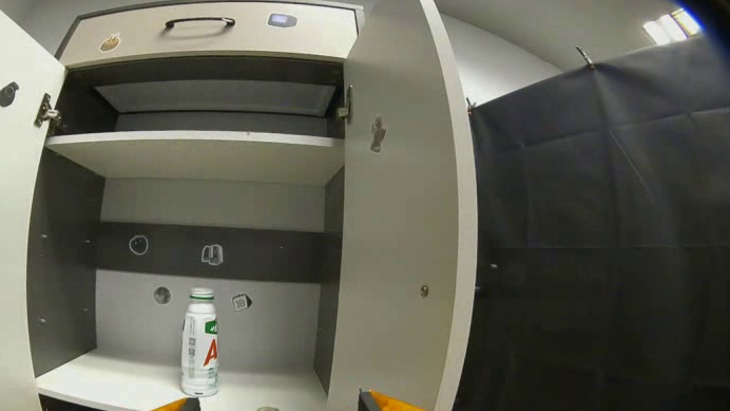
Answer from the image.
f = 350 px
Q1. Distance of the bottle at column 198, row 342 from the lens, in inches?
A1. Around 17.2 inches

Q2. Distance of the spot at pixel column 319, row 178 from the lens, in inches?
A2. Around 26.9 inches

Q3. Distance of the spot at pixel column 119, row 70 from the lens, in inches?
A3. Around 16.4 inches

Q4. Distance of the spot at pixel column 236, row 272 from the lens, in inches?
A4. Around 25.8 inches

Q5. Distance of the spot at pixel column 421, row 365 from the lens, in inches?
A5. Around 8.2 inches

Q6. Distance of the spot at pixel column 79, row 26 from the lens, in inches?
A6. Around 14.6 inches

